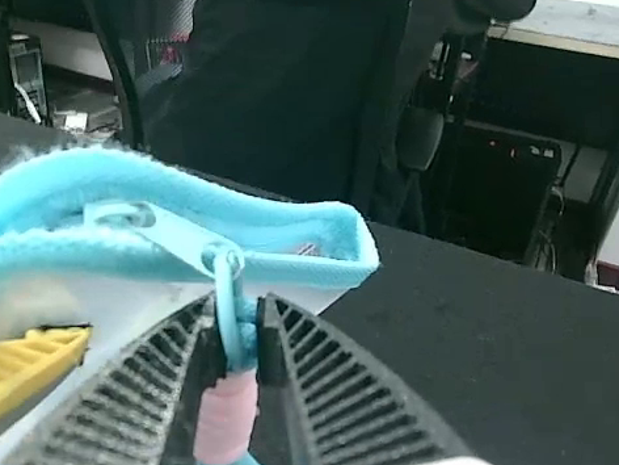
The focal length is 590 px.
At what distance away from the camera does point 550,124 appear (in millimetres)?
1431

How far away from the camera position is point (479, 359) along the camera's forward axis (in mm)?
365

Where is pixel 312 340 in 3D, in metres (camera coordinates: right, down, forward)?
(0.001, 0.021, 0.116)

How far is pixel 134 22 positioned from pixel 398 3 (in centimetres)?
34.2

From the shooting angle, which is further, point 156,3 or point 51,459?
point 156,3

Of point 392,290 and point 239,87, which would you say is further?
point 239,87

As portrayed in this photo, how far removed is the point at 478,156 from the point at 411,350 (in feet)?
3.703

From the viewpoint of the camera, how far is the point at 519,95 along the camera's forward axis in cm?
141.9

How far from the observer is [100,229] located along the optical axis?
0.140 m

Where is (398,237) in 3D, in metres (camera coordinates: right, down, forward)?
(0.068, 0.003, 0.461)

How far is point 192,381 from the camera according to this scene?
0.109m

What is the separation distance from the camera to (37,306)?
14.1 centimetres

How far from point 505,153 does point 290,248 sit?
1.310 m

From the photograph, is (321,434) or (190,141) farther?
(190,141)

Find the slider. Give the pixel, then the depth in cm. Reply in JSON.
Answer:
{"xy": [184, 241], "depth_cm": 14.8}

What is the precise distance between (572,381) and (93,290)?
30.4cm

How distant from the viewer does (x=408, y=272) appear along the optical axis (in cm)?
42.7

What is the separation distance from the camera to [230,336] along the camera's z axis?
0.127 m
